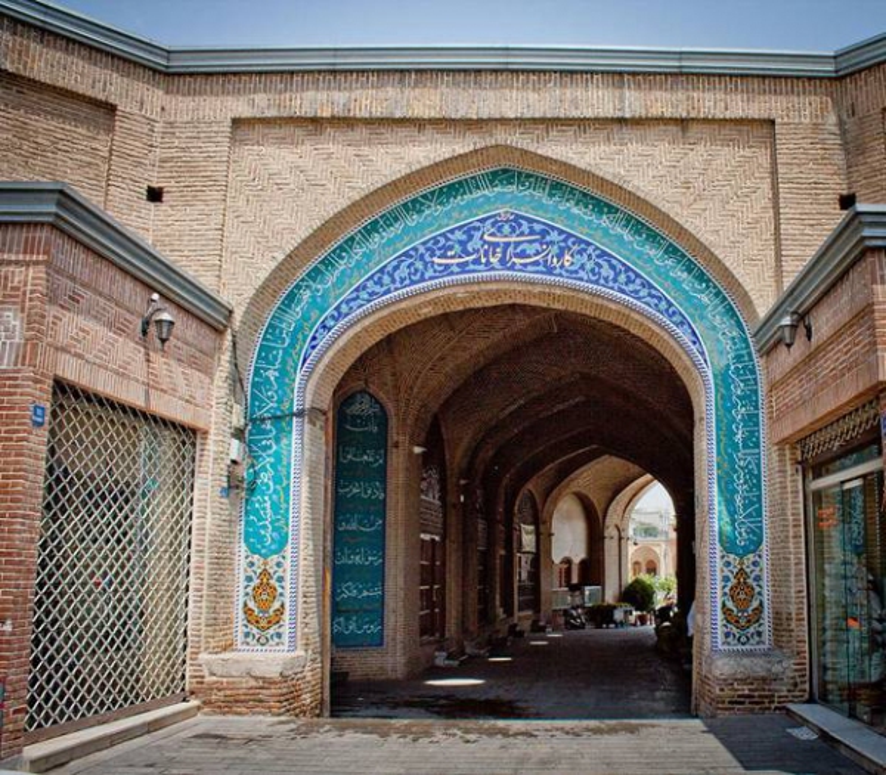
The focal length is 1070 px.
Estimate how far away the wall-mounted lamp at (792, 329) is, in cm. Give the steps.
Opposite edges: (791, 312), (791, 348)
True size ≈ 26.8 cm
Size in the image = 348 - 312 = 36 px
Distance = focal length × true size / size in the image = 1070 × 26.8 / 36 = 796.6 cm
